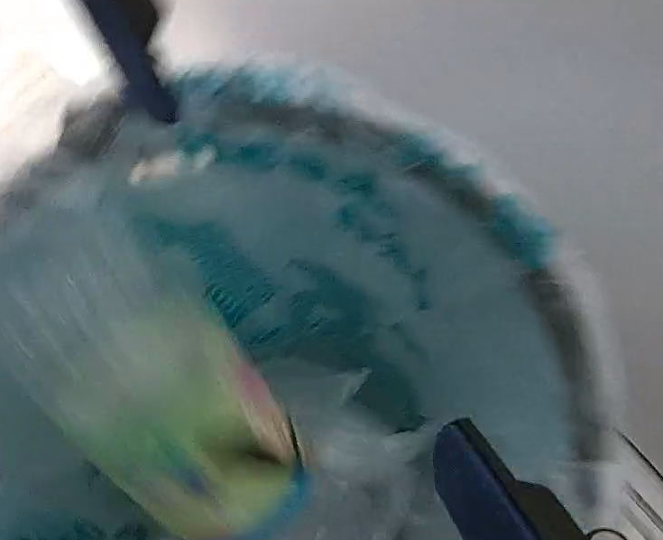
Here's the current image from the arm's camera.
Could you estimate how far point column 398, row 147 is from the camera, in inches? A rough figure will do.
7 in

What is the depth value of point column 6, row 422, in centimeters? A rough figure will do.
19 cm

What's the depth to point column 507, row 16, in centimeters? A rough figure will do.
19 cm

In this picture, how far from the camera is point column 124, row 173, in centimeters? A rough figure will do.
20 cm

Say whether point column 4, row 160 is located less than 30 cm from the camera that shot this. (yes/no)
yes

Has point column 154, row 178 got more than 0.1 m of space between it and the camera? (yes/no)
yes

